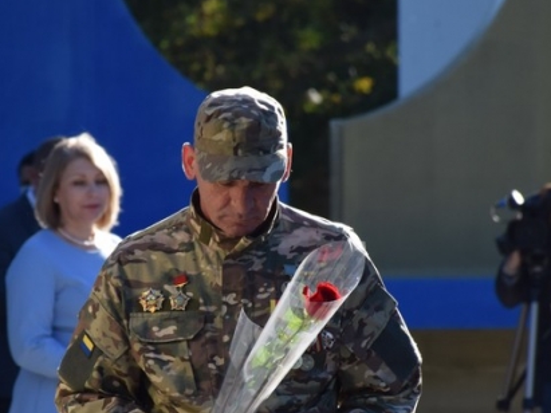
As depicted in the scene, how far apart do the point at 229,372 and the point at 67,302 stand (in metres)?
4.51

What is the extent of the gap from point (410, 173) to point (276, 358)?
12.5 meters

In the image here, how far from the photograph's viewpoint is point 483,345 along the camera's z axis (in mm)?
19053

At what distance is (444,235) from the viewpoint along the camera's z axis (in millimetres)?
19214

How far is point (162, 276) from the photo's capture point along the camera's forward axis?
726cm

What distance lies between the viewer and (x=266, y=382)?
22.1 feet

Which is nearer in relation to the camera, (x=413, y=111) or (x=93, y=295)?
(x=93, y=295)

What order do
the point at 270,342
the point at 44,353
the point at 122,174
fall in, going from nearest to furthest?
the point at 270,342 < the point at 44,353 < the point at 122,174

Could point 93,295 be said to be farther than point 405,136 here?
No

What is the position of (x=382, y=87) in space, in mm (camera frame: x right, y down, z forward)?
(1339, -1482, 41163)

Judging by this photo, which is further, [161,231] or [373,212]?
[373,212]

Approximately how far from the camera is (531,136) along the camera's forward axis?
19445mm

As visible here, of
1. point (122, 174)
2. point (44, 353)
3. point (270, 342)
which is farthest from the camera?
point (122, 174)

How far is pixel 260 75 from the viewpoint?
40459mm

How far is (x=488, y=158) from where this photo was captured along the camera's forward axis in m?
19.4

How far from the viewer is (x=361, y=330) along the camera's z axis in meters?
7.20

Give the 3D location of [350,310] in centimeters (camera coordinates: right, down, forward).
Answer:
(16, 23, 719)

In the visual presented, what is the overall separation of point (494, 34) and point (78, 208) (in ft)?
27.7

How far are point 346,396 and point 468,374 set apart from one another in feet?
38.5

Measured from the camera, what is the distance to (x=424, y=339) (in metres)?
19.1

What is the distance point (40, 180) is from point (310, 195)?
29.6 meters

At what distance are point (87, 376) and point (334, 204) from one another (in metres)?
12.0

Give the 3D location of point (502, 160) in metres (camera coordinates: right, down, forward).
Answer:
(1.33, -0.27, 19.39)
